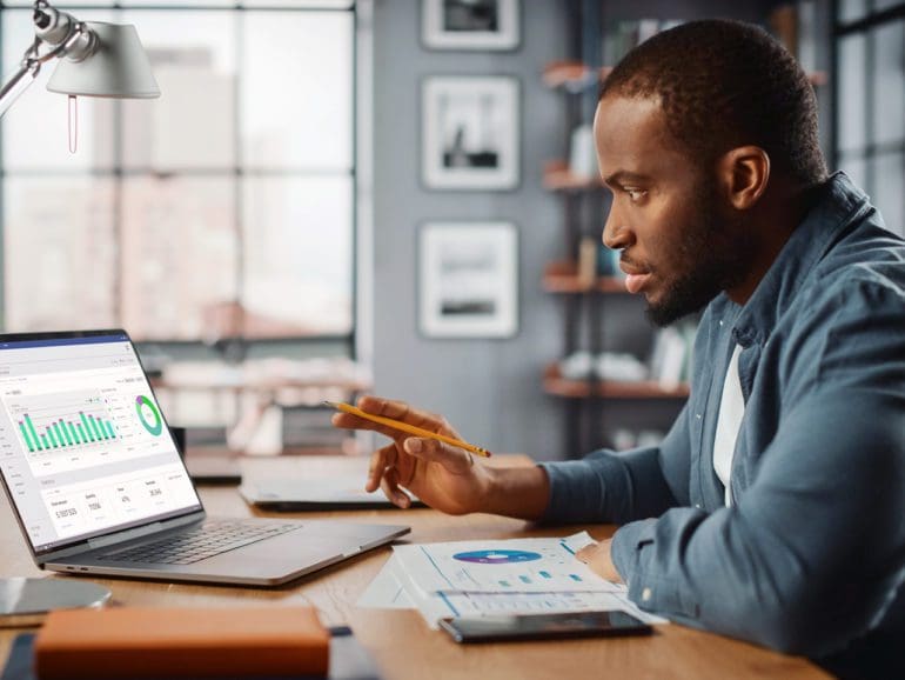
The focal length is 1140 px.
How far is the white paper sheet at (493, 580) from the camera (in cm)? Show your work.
Edges: (358, 604), (628, 596)
Physical span across the line of sight ≈ 26.3 cm
Span in pixels = √((628 − 358)² + (604 − 596)²) = 270 px
Depth = focal length × physical span / span in pixels = 1140 × 26.3 / 270 = 111.0 cm
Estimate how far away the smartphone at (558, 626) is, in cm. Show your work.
Edges: (443, 632), (645, 622)
Physical span across the line of sight ≈ 17.8 cm
Span in pixels = √((645 − 443)² + (632 − 622)²) = 202 px
Depth = focal length × physical span / span in pixels = 1140 × 17.8 / 202 = 100.5 cm
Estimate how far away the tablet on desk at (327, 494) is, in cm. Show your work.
Edges: (241, 494), (384, 494)
Physical span across the line of sight ≈ 21.2 cm
Span in pixels = 384 − 241 = 143 px
Depth = focal length × physical span / span in pixels = 1140 × 21.2 / 143 = 169.0 cm
